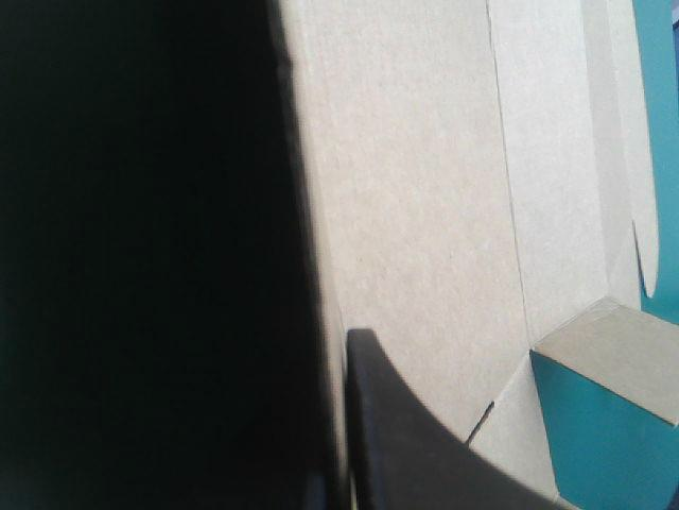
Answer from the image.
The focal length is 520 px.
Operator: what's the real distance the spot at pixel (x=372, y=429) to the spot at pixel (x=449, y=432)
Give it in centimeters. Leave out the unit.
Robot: 1.1
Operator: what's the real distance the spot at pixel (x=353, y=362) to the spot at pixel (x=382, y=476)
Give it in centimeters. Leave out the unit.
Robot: 3.4
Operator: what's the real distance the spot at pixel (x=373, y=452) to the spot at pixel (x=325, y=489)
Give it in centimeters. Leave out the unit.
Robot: 0.9
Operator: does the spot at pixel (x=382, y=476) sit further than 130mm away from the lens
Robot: no
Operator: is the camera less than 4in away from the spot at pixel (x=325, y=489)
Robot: yes
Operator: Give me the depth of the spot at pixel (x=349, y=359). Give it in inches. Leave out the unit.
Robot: 3.9
